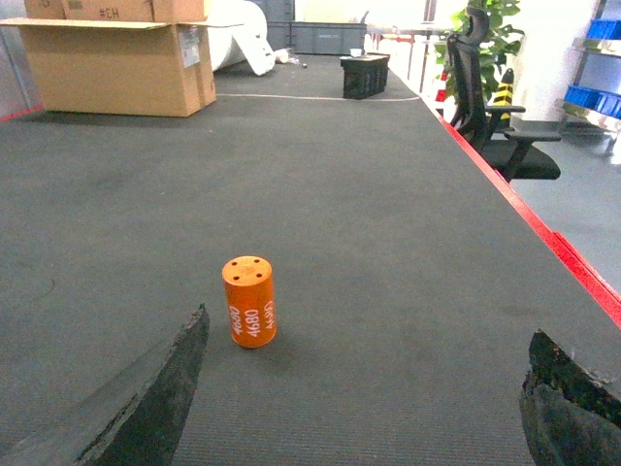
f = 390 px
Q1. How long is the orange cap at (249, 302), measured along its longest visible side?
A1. 9.1 cm

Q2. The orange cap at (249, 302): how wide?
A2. 4.2 cm

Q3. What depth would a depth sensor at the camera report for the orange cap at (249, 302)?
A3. 35.0 cm

